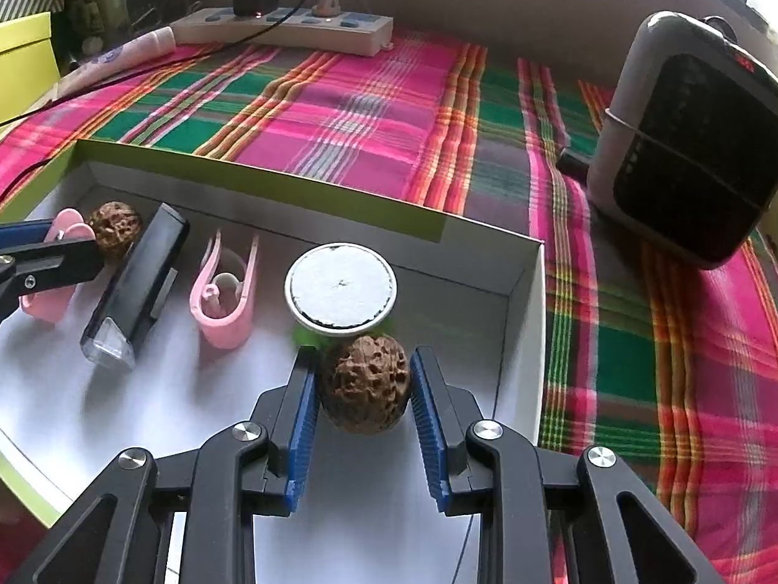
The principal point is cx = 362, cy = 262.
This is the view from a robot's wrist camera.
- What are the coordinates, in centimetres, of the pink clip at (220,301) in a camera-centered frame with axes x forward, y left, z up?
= [13.4, 5.2, -1.4]
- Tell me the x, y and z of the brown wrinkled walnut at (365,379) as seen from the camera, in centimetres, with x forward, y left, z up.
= [10.2, -0.1, -3.2]
